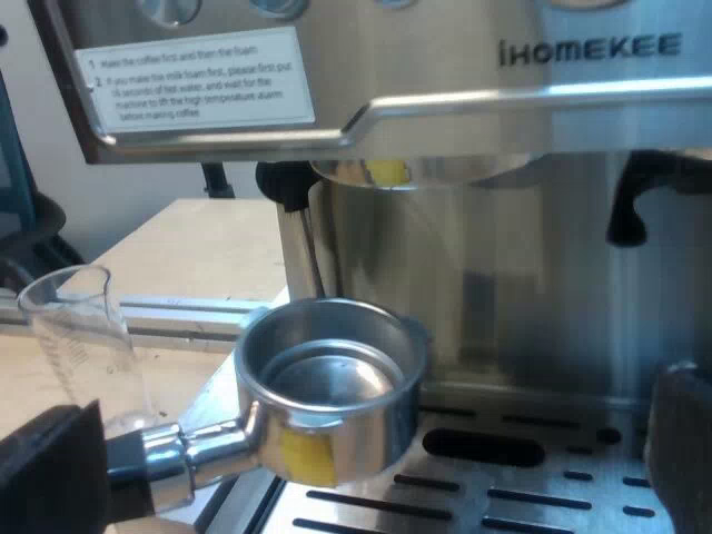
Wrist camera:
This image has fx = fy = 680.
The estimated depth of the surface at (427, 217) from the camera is 319 millimeters.
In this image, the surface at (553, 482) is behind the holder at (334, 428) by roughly 96 millimeters.
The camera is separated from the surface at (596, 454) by 306 millimeters.
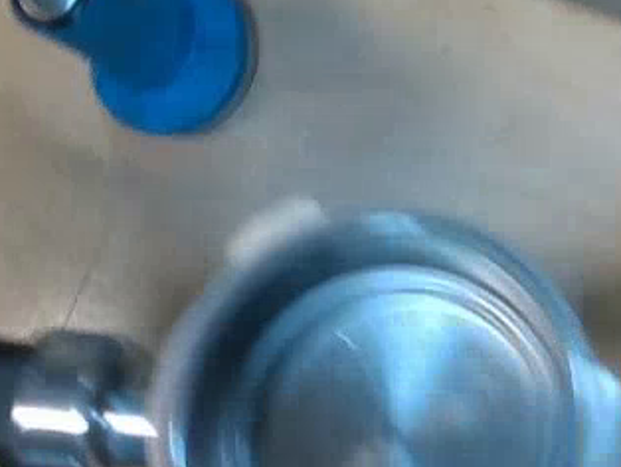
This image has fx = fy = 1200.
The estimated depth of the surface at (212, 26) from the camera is 355 millimeters.
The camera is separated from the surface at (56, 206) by 387 millimeters.
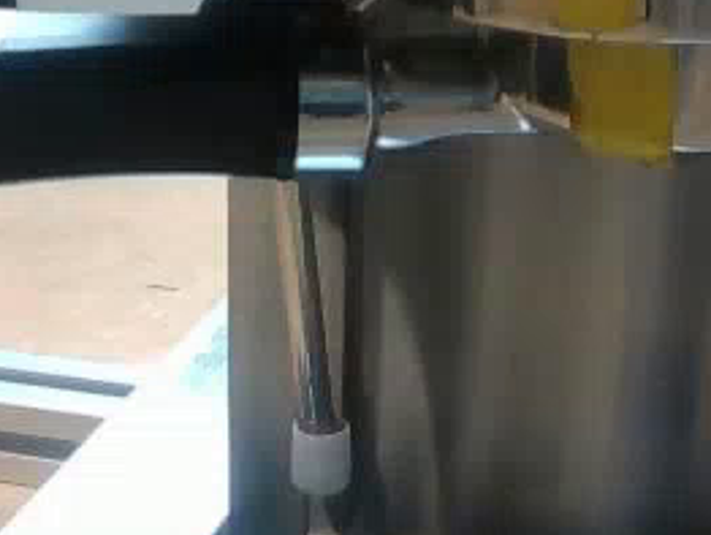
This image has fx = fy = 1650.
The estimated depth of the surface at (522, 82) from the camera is 256 millimeters.
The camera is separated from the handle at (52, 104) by 249 millimeters.
